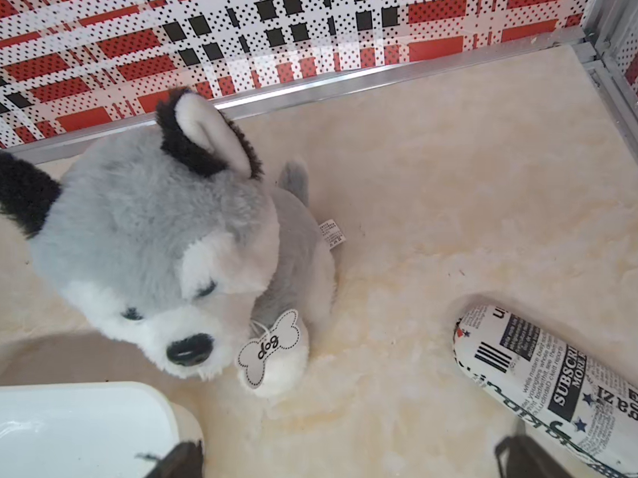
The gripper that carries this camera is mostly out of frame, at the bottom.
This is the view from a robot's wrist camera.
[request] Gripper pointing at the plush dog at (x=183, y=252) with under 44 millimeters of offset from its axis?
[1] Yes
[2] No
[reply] 2
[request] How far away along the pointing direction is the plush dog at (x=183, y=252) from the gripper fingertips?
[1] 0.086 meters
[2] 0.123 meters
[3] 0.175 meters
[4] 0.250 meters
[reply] 1
